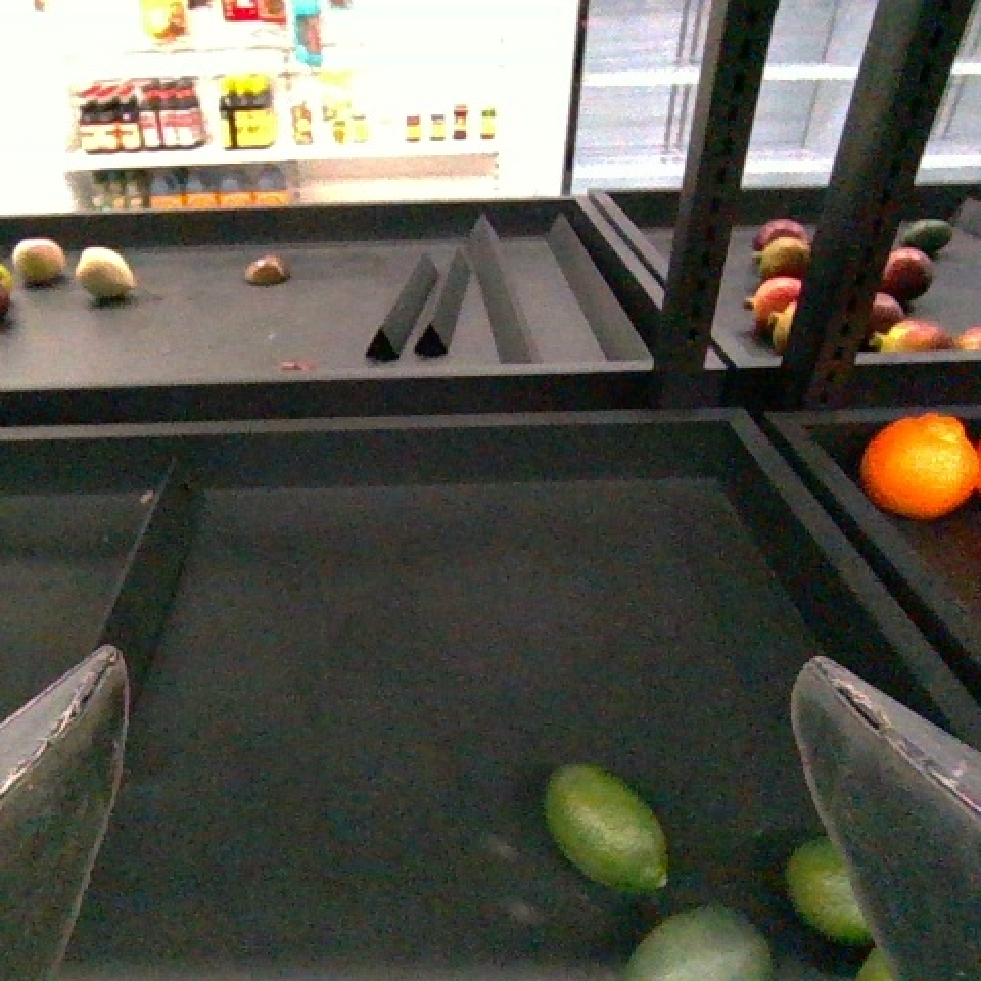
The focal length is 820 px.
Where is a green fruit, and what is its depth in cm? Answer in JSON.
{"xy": [603, 826], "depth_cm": 47.8}
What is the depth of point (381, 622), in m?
0.692
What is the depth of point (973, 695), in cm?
54.4
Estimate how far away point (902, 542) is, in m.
0.655
